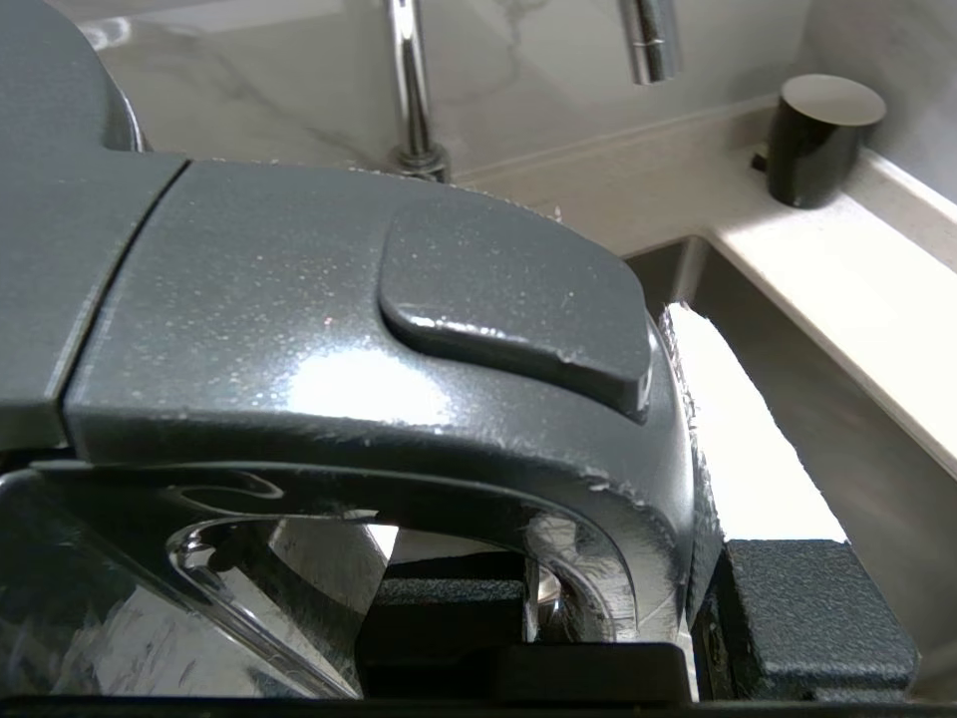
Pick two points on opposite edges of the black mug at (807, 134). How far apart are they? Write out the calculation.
Actual span ≈ 8.2 cm
Endpoints: (774, 115), (854, 162)
Span in pixels = √((854 - 774)² + (162 - 115)²) = 93 px
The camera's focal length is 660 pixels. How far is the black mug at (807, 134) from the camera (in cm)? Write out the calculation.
Depth = focal length · actual span / span in pixels = 660 · 8.2 / 93 = 58.2 cm
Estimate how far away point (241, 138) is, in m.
0.449
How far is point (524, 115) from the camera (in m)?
0.547
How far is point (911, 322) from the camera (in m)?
0.531
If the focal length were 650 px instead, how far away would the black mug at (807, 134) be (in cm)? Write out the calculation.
Depth = focal length · actual span / span in pixels = 650 · 8.2 / 93 = 57.3 cm
